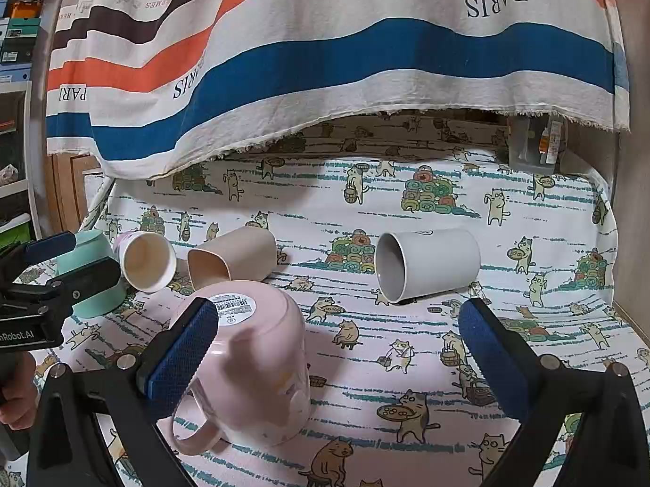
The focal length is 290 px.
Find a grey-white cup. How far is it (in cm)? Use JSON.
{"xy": [427, 268], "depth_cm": 29.3}
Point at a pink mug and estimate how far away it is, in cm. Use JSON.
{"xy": [255, 360], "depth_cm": 12.6}
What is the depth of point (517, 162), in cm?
34.7
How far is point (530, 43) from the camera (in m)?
0.245
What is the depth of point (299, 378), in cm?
14.8
